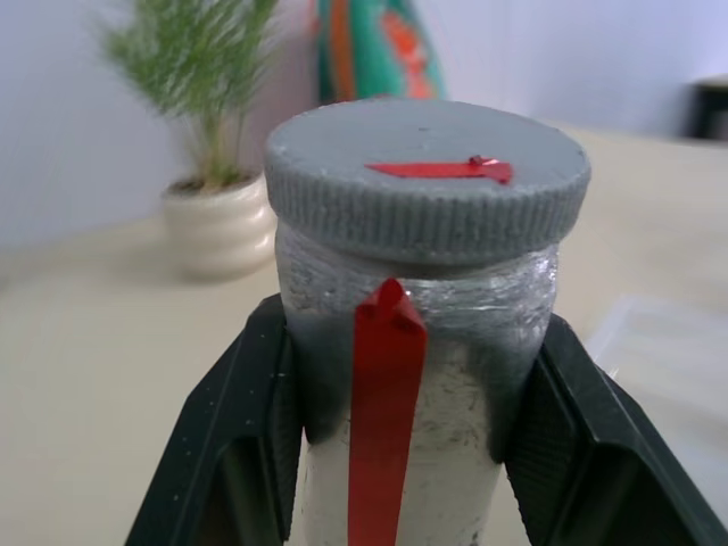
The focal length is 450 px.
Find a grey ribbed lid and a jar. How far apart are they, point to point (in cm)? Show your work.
Grey ribbed lid: at (357, 209), depth ≈ 5.4 cm
Jar: at (469, 243), depth ≈ 5.5 cm
Difference across the image ≈ 1.4 cm
Depth difference = 5.5 - 5.4 = 0.1 cm
Straight-line distance = √(difference across the image² + depth difference²) = √(1.4² + 0.1²) = 1.4 cm
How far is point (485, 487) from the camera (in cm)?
7.9
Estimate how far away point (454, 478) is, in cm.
7.3
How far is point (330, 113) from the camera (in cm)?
7.9
